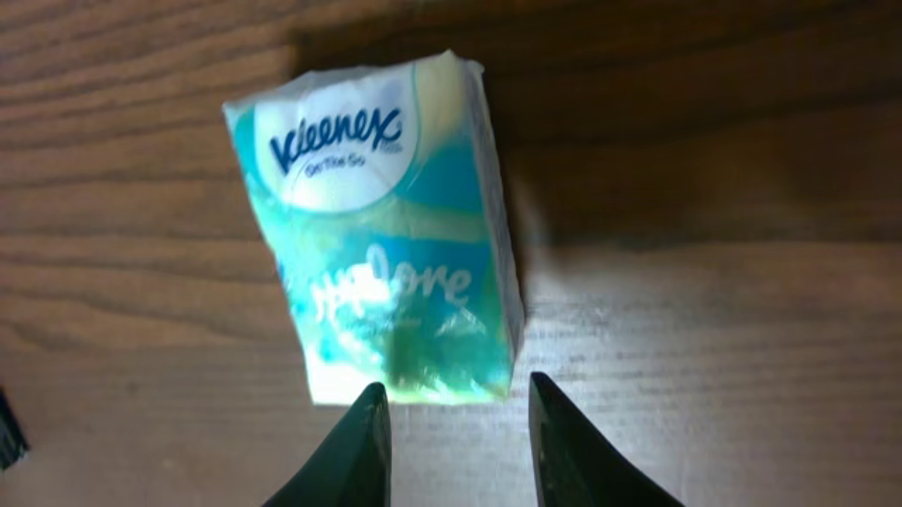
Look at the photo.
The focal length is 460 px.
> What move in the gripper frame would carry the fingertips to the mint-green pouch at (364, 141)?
left 1.6 cm / up 5.4 cm / forward 1.6 cm
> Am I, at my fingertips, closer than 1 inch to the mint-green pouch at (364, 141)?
no
